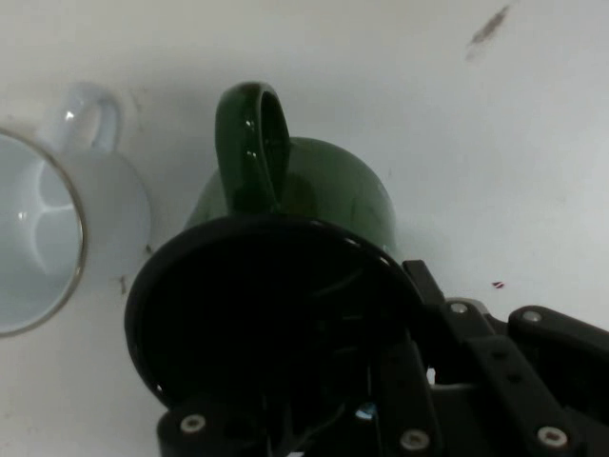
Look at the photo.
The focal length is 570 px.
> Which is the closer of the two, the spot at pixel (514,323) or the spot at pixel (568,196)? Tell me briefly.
Pretty sure it's the spot at pixel (514,323).
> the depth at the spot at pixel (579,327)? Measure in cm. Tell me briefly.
14.0 centimetres, roughly.
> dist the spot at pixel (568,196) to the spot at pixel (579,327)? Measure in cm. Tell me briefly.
I'd say 13.9 centimetres.
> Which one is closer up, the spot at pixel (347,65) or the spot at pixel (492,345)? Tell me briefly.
Closer: the spot at pixel (492,345)
